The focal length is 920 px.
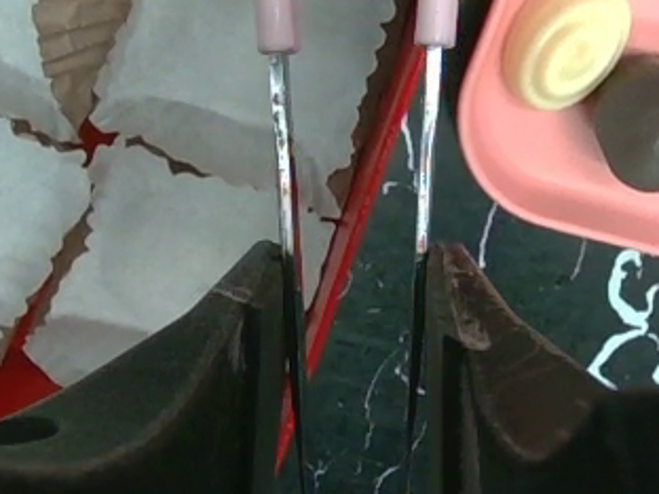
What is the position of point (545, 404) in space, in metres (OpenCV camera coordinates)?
(0.019, 0.014, 0.080)

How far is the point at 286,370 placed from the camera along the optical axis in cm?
14.0

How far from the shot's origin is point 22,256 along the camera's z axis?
259mm

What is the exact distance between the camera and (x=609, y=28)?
211 millimetres

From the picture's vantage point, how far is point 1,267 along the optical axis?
0.857ft

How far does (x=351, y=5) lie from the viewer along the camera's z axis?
0.206 m

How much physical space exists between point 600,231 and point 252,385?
0.159 meters

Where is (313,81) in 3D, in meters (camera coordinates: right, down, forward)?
(-0.003, -0.040, 0.218)

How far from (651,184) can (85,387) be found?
0.564 ft

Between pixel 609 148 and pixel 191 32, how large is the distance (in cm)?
10.6

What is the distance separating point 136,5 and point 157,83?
0.064ft

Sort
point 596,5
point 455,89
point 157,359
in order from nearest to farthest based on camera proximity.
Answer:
point 157,359 → point 596,5 → point 455,89

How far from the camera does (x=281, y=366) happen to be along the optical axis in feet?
0.442

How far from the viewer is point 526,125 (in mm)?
237

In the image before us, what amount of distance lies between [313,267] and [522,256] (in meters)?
0.065

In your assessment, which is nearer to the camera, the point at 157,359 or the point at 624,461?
the point at 624,461

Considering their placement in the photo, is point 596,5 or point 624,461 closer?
point 624,461

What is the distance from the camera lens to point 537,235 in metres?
0.260

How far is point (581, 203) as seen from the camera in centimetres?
24.8

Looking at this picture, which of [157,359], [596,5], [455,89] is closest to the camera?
[157,359]

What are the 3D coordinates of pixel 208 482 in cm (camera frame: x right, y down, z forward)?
(-1.1, 2.1, 8.5)

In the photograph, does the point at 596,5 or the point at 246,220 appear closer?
the point at 596,5

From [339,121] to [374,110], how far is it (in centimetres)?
1.2
